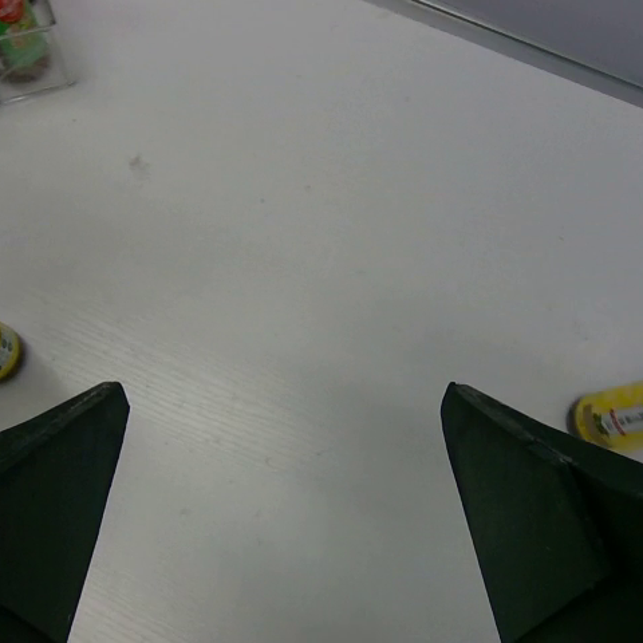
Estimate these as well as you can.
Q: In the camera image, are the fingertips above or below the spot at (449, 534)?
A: In the camera image, the fingertips are above the spot at (449, 534).
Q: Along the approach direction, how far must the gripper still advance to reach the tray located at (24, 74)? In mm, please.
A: Around 347 millimeters forward.
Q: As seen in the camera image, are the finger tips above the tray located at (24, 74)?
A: No.
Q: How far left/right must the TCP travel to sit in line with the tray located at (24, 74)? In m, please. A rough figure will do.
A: For the tray located at (24, 74): 0.21 meters left.
